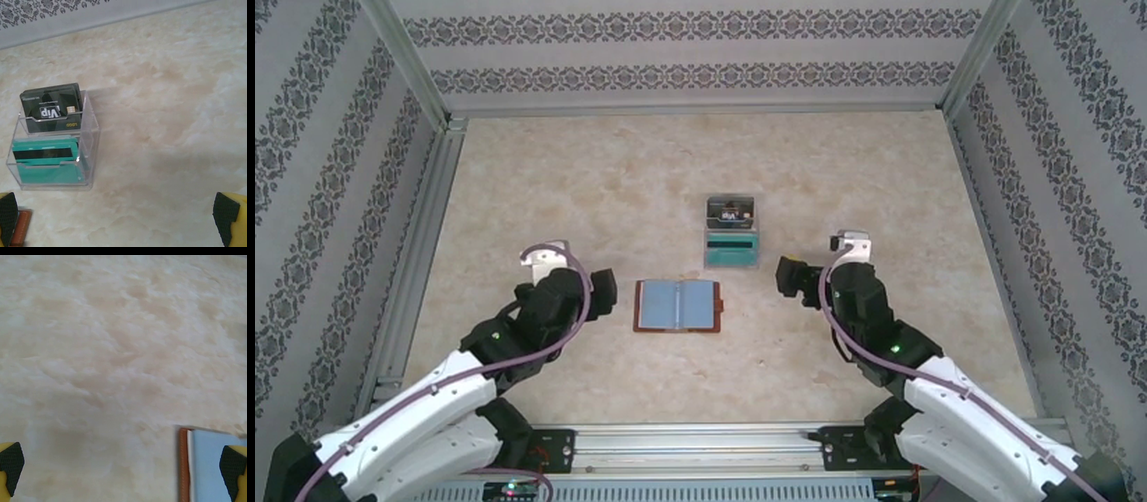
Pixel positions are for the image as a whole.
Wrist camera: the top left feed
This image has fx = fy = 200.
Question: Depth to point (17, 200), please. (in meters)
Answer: approximately 0.269 m

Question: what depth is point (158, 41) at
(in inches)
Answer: approximately 16.3 in

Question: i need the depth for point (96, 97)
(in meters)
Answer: approximately 0.355 m

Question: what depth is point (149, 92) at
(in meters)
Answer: approximately 0.335 m

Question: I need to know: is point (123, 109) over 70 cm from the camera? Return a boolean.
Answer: false

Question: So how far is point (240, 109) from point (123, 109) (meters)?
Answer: approximately 0.164 m

